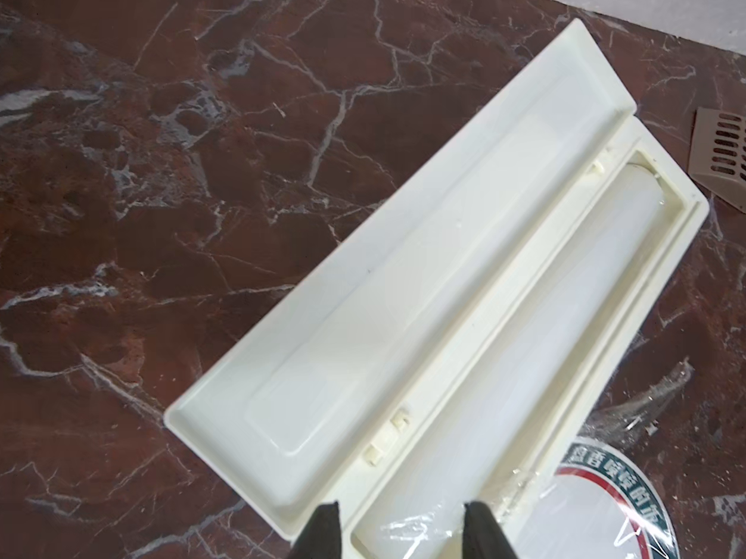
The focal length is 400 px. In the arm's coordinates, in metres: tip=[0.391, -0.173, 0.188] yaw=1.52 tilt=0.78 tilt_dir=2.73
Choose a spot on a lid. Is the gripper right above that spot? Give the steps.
Lid: at (291, 402)
Going straight down, the gripper lands at: (335, 468)
Gap right in the image ≈ -0.020 m
Gap up in the image ≈ 0.028 m
Image right, in the arm's axes = (cos(yaw), sin(yaw)) = (cos(1.52), sin(1.52)) = (0.051, 0.999)
Image up, in the arm's axes = (-sin(yaw), cos(yaw)) = (-0.999, 0.051)
Move = gap right * image right + gap up * image up = -0.020 * (0.051, 0.999) + 0.028 * (-0.999, 0.051) = (-0.029, -0.019) m
New position = tip + move = (0.391, -0.173) + (-0.029, -0.019) = (0.362, -0.192) m
Distance to move = sqrt((-0.029)^2 + (-0.019)^2) = 0.035 m
Lined up (within 0.02 m)? 0.035 >= 0.02, so no
